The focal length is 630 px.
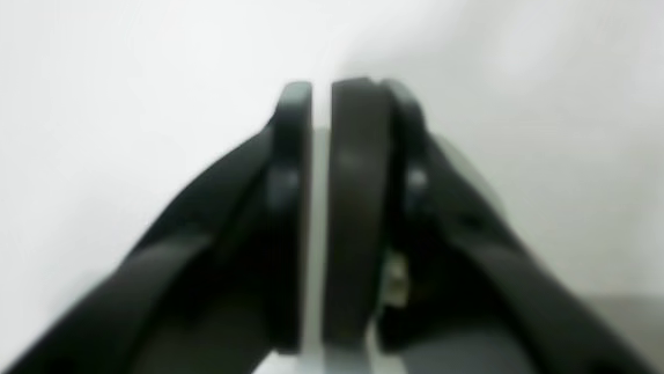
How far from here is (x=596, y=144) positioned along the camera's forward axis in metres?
0.129

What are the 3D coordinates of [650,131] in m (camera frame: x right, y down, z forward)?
(0.065, -0.011, 0.127)

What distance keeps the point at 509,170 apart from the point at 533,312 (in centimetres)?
6.6

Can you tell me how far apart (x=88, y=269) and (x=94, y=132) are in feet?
0.105

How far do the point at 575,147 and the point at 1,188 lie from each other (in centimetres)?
13.1

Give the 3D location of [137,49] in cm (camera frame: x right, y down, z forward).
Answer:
(-4.4, -3.2, 14.4)

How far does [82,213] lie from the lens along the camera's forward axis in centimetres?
14.8

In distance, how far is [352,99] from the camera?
0.099 m

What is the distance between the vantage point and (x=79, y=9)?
14.6cm

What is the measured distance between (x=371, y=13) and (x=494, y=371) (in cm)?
8.6

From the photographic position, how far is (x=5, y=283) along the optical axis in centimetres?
15.2

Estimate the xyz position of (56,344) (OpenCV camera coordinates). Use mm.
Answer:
(-28, 16, 65)

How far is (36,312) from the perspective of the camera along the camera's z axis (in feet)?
0.497

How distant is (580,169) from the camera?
5.11 inches

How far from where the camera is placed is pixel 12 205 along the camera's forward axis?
0.151 m

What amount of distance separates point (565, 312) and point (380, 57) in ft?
0.257

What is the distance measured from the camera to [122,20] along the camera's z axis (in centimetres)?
14.4

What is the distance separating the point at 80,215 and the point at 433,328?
0.094 m
